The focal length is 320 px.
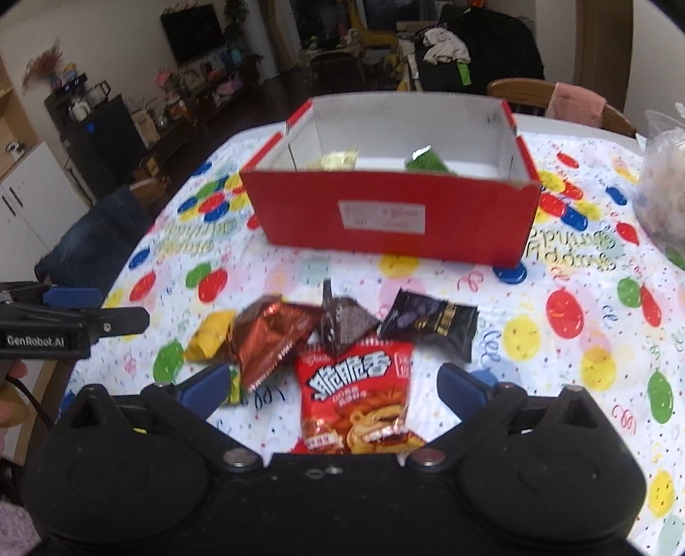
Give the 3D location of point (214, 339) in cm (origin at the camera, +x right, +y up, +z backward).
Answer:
(-11.1, -4.3, -27.4)

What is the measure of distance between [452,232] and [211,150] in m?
2.705

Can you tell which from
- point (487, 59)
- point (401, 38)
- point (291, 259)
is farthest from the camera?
point (401, 38)

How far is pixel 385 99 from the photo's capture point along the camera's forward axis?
38.1cm

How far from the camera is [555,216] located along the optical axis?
1.063ft

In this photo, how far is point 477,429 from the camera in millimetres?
65

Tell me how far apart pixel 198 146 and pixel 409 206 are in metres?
2.990

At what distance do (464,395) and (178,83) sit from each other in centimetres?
363.4

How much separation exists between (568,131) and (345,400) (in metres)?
0.650

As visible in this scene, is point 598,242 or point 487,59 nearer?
point 598,242

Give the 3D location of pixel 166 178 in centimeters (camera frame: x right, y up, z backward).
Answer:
(-131.6, 88.6, -211.8)

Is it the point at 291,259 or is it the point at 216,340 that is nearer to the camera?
the point at 216,340

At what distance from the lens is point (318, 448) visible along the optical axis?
0.648ft

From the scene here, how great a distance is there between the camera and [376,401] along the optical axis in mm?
213

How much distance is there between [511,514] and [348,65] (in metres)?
4.013

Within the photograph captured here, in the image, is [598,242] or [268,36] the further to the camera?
[268,36]

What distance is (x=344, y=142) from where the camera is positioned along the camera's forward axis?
0.453 m

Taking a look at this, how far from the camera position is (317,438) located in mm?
202

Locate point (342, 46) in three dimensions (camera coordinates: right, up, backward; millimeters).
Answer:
(68, 2537, -2583)

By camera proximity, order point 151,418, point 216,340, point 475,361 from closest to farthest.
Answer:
point 151,418 → point 475,361 → point 216,340

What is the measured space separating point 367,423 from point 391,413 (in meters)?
0.018

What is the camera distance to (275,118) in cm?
258.2

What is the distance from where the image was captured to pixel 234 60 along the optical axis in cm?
322.5
